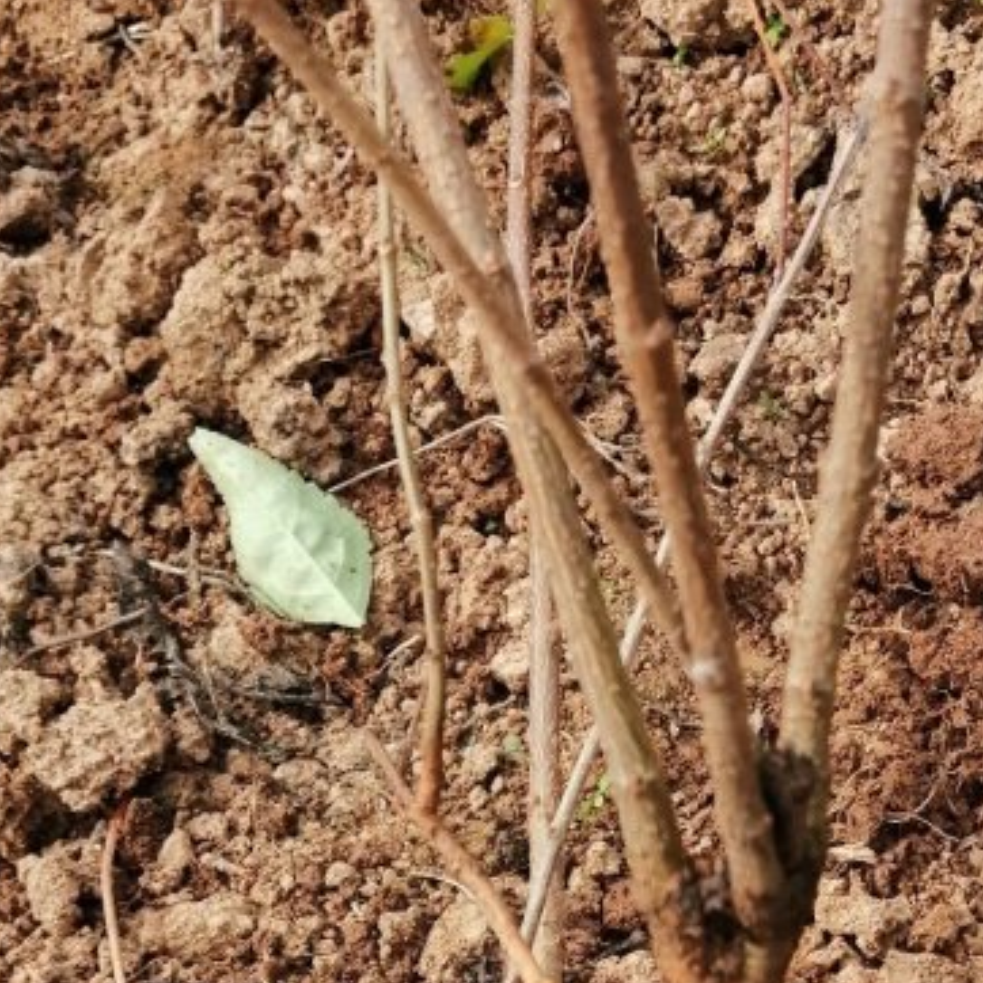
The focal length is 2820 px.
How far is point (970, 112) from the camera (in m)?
0.838
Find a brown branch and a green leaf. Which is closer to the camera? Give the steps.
Brown branch: at (386, 202), depth ≈ 68.3 cm
Green leaf: at (286, 536), depth ≈ 80.2 cm
Comparison: 68.3 < 80.2
Answer: brown branch
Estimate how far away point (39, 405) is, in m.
0.862
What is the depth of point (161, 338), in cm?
86.7
